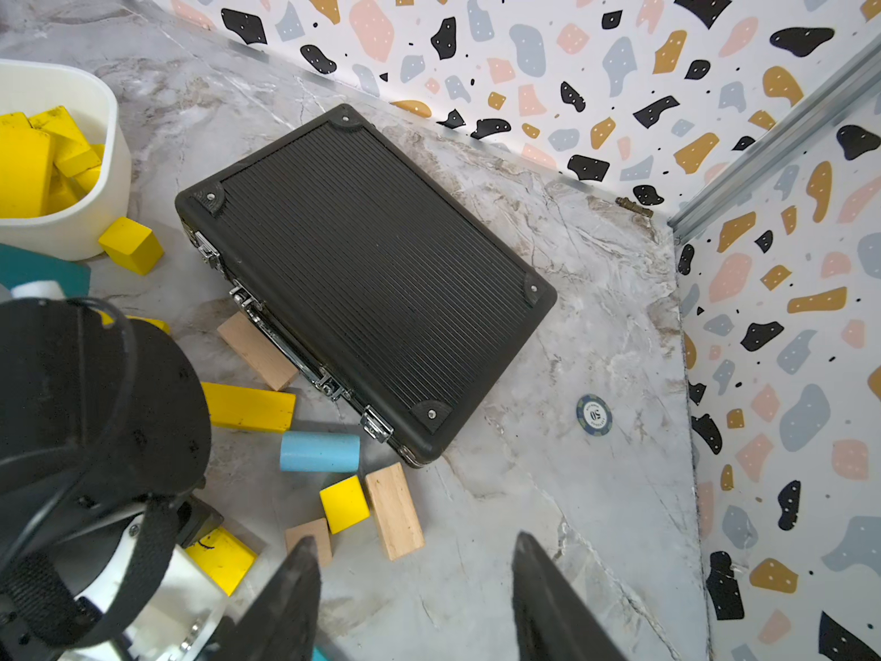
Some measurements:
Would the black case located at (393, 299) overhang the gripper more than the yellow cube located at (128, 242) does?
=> yes
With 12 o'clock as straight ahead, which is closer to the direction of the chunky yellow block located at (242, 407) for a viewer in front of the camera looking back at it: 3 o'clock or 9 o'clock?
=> 3 o'clock
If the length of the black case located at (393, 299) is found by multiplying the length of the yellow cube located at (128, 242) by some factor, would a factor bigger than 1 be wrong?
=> no
